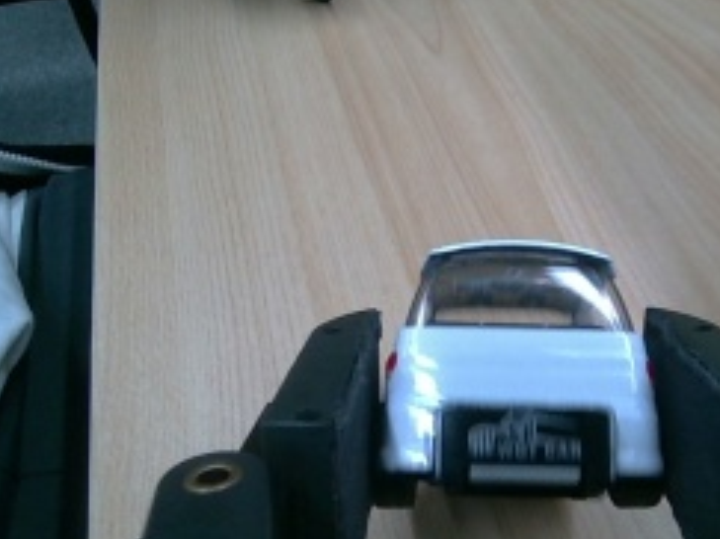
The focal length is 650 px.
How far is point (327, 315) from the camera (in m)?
0.168
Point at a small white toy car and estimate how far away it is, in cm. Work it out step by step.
Position in the image: (517, 374)
Endpoints: (386, 373), (650, 373)
Apparent span = 650 - 386 = 264 px
Real span: about 3.7 cm
Distance = focal length * real span / apparent span = 650 * 3.7 / 264 = 9.1 cm
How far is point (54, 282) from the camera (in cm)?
25.3
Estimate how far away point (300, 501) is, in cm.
7.1
